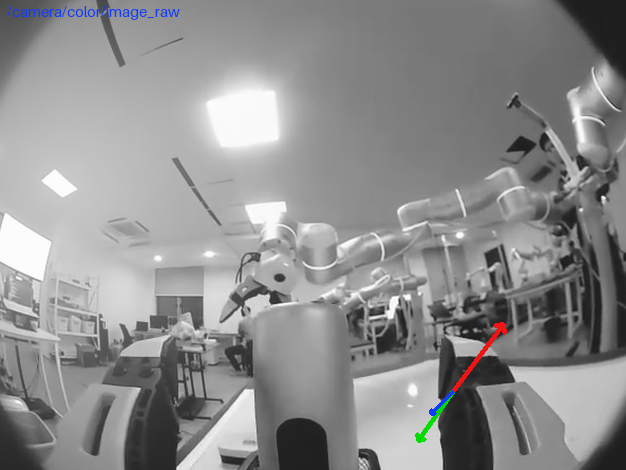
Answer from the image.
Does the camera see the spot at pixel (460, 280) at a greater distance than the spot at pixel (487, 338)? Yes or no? yes
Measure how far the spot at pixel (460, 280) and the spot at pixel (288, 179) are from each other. about 4.74 m
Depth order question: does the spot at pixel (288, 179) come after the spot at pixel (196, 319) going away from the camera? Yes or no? no
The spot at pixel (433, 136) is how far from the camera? about 2.15 m
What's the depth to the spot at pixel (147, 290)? about 4.51 m
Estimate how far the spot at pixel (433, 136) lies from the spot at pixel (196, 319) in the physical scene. about 5.86 m
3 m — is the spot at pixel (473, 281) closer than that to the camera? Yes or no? no
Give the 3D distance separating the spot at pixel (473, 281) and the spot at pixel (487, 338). about 1.79 m
